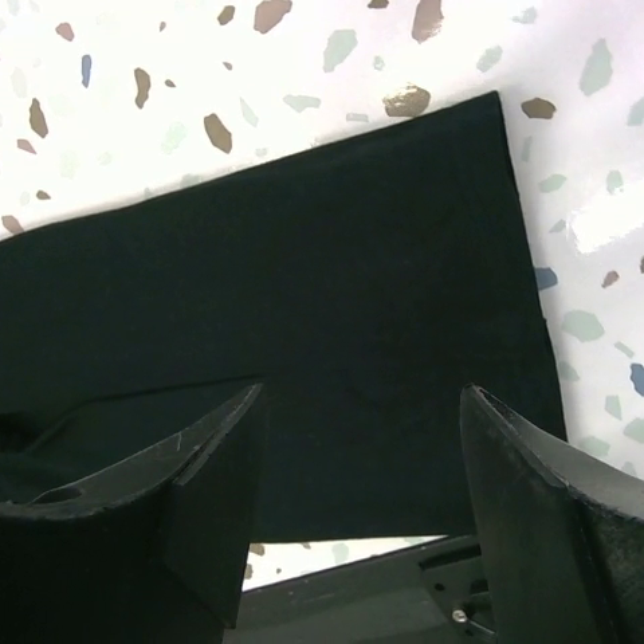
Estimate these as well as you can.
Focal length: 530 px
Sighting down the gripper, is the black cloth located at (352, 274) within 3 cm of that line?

No

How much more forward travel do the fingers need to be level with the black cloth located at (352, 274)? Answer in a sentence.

Along the gripper's pointing direction, the black cloth located at (352, 274) lies ahead of the fingertips by 11.6 cm.

